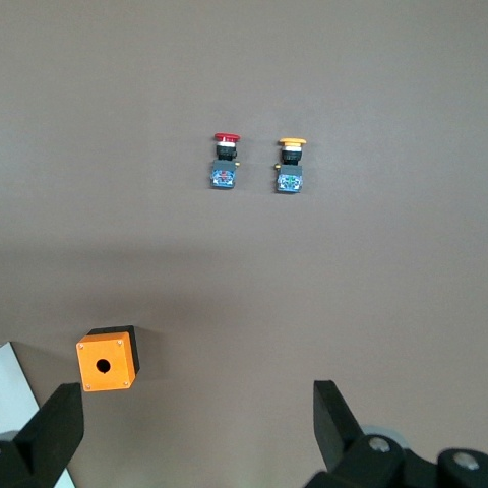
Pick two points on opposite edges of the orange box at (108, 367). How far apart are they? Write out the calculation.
True span: about 9.3 cm
Edge pixels: (104, 329), (111, 389)
Span in the image = sqrt((111 - 104)^2 + (389 - 329)^2) = 60 px
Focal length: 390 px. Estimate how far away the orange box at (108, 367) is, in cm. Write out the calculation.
Depth = focal length * true span / span in the image = 390 * 9.3 / 60 = 60.5 cm
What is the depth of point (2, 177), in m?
0.61
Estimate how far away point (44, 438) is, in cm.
11.8
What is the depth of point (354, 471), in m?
0.09
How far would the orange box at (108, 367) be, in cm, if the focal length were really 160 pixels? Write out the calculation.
Depth = focal length * true span / span in the image = 160 * 9.3 / 60 = 24.8 cm
